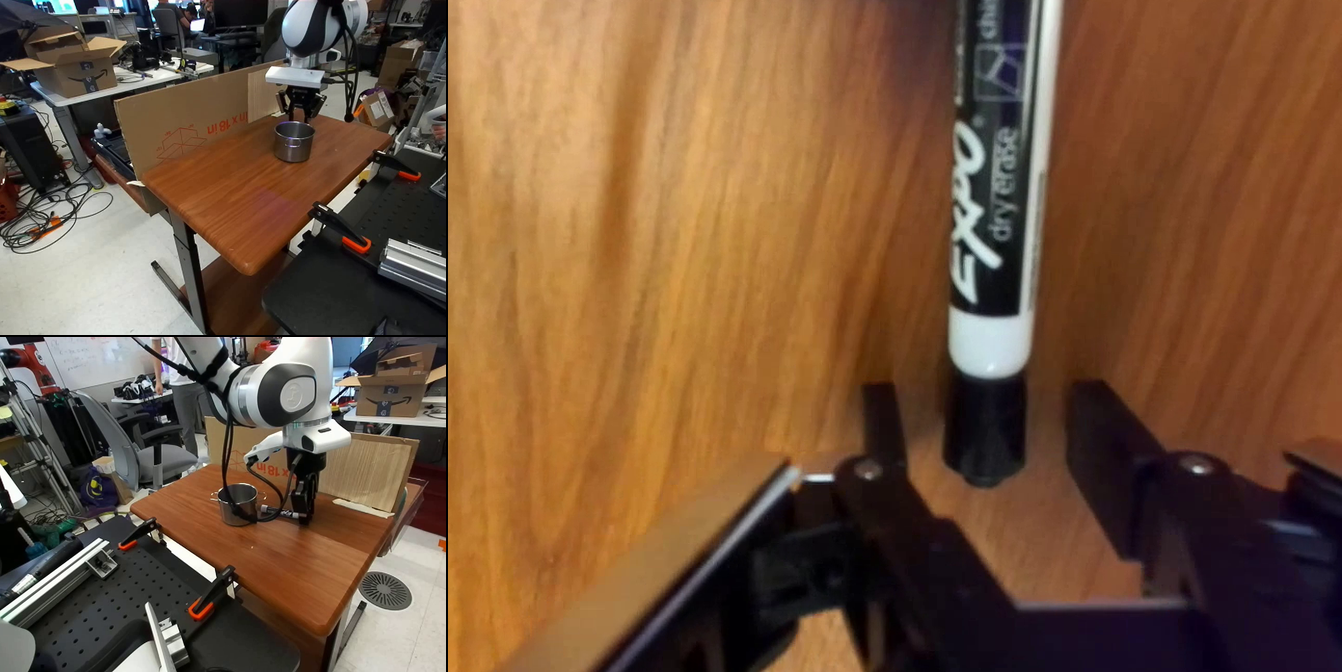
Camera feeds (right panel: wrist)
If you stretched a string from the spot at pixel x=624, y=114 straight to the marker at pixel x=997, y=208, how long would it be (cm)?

7.2 cm

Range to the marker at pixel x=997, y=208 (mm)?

137 mm

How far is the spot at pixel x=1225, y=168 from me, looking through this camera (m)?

0.147 m

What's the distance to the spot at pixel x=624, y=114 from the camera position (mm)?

142 mm

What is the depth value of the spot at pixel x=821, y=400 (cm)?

16.7 cm

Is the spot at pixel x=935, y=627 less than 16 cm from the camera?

yes

